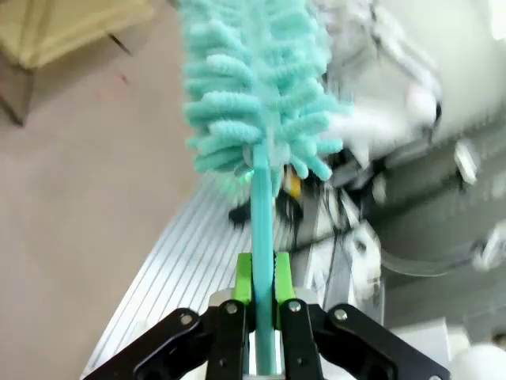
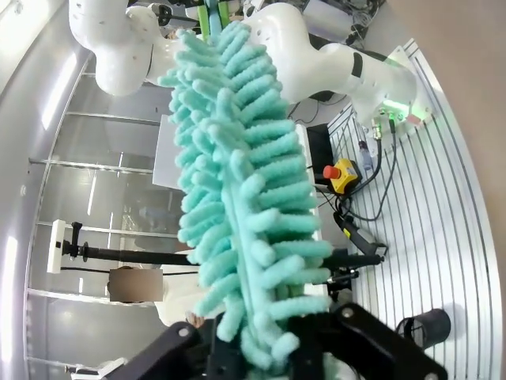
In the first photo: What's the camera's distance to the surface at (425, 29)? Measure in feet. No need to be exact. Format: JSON {"estimate_ft": 7}
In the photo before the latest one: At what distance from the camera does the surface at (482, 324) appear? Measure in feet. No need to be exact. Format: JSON {"estimate_ft": 5}
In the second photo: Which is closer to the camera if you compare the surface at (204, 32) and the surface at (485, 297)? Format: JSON {"estimate": "surface at (204, 32)"}
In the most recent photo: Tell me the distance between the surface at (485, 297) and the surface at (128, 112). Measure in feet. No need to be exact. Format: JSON {"estimate_ft": 11}
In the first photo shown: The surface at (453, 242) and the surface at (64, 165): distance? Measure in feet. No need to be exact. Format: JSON {"estimate_ft": 10}
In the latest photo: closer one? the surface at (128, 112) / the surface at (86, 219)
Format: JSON {"estimate": "surface at (86, 219)"}
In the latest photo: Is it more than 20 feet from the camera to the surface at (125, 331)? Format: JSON {"estimate": false}
